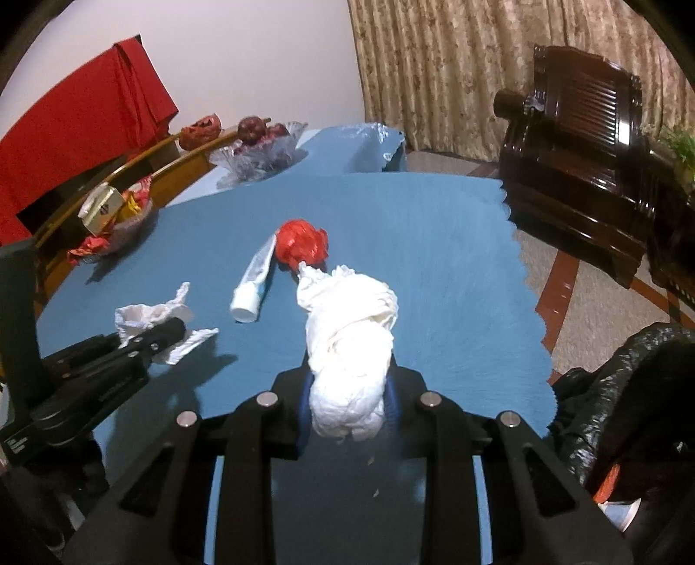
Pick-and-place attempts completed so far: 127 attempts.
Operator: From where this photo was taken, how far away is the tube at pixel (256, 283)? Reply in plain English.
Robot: The depth is 25.8 cm.
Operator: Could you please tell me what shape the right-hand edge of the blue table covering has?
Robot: The edge has a wavy, scalloped shape.
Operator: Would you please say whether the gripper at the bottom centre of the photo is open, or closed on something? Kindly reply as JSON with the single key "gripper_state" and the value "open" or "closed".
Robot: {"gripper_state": "closed"}
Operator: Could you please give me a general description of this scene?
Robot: The photo shows a room with a table under a blue covering, where several small items are laid out, including a white tube and a crumpled red item. Black gripper parts reach in from the bottom and the left, near crumpled white material. Around the table are bowls of items, a red cloth, a dark wooden chair, a patterned curtain and a bin lined with a black bag.
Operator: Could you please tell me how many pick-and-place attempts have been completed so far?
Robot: So far, 127 attempts have been completed.
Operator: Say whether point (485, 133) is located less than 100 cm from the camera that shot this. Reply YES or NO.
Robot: NO
